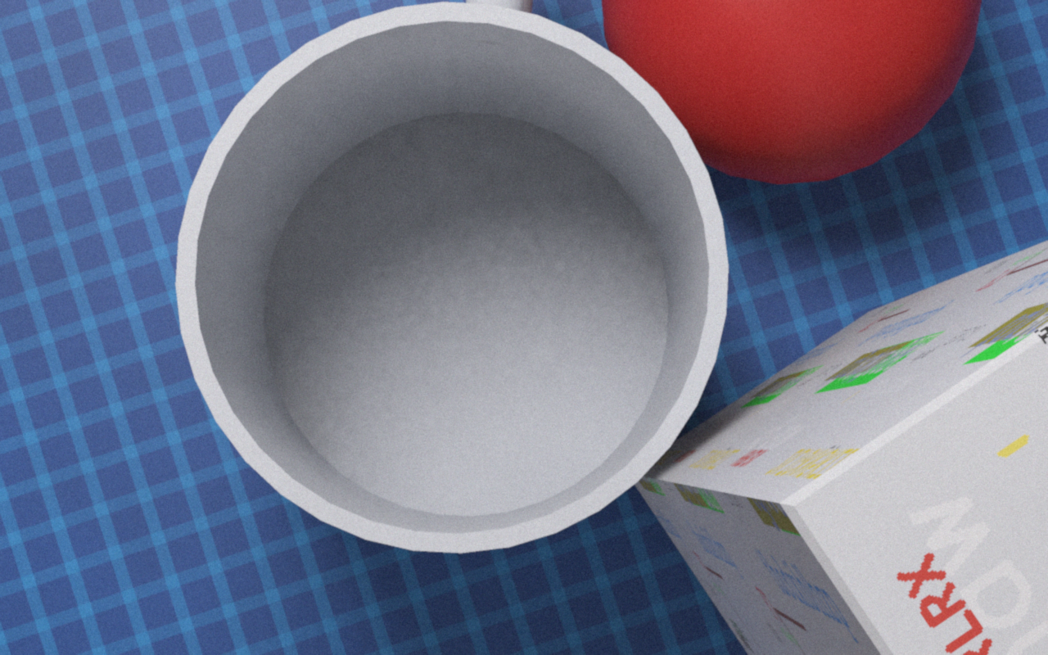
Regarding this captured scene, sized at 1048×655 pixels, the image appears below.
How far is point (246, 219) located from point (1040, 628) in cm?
23.2

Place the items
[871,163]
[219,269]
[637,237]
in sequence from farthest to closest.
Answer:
1. [637,237]
2. [871,163]
3. [219,269]

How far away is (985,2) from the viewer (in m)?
0.447

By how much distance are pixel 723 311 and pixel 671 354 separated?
0.066 metres

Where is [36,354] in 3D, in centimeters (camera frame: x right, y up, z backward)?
(-9.8, -0.6, -44.2)

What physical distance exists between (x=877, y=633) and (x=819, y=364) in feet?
0.602

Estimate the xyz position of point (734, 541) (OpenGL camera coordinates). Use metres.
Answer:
(0.026, -0.026, -0.267)

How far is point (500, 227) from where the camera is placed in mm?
440

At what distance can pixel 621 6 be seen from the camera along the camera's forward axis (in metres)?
0.400

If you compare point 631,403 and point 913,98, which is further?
point 631,403

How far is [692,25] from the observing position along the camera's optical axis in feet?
1.269

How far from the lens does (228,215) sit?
0.371 meters

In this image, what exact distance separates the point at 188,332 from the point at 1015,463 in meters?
0.186

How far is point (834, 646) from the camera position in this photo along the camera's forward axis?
0.225 m

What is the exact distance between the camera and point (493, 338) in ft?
1.438

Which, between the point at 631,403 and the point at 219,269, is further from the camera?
the point at 631,403

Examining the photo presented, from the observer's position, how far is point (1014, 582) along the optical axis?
184 mm

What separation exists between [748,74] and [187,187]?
123 mm

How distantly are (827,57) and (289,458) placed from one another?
116 millimetres

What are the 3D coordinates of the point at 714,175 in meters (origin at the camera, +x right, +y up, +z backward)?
(0.038, 0.031, -0.444)

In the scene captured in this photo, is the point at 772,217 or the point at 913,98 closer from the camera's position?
the point at 913,98

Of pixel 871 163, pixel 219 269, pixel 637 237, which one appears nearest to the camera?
pixel 219 269

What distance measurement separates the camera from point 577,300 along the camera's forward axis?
1.440ft
